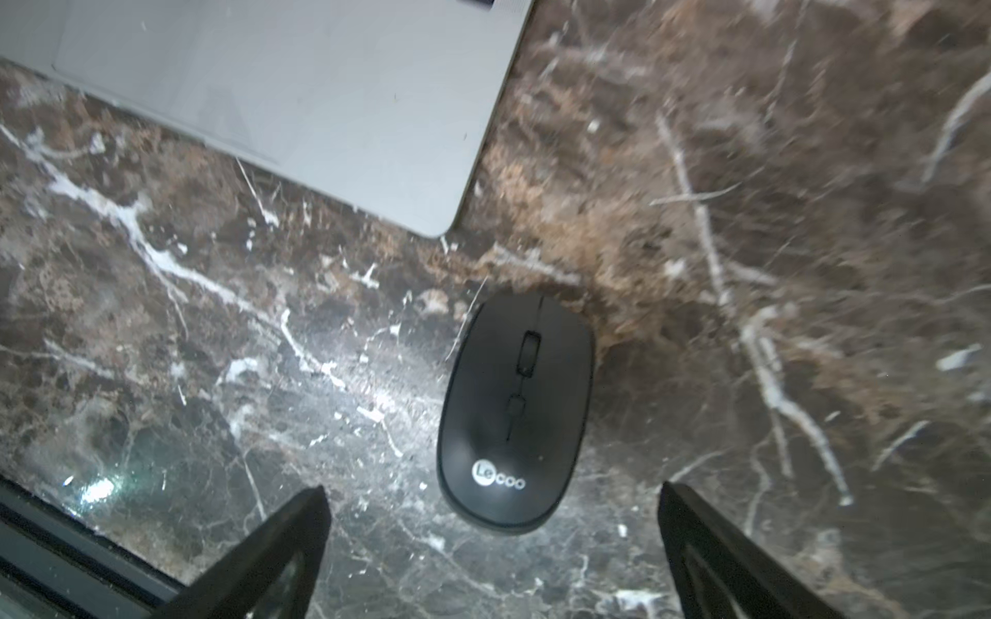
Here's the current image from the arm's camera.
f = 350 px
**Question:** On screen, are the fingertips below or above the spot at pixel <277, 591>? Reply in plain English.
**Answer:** In the 2D image, the fingertips are above the spot at pixel <277, 591>.

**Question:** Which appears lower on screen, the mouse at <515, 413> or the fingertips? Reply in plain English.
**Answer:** In the frame, the fingertips appear lower than the mouse at <515, 413>.

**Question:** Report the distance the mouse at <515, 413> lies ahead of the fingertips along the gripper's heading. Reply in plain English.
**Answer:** The gripper's remaining advance to be level with the mouse at <515, 413> is 1.7 in.

